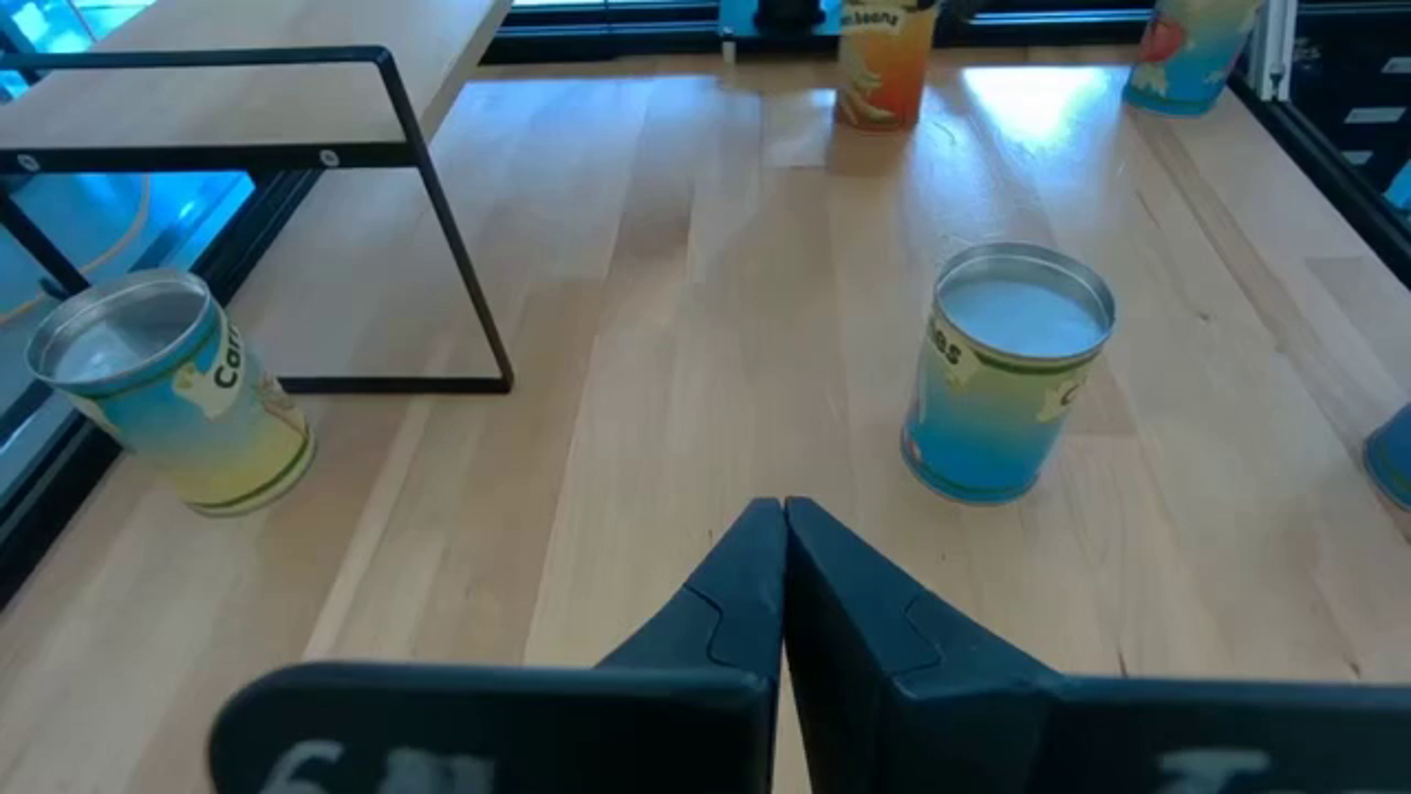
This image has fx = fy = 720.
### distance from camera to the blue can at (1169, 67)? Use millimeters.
522 millimeters

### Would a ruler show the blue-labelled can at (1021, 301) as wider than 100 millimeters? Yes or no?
no

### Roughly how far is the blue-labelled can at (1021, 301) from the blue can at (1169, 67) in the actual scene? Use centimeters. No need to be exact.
38 centimeters

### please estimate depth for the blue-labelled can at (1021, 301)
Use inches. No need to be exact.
11 inches

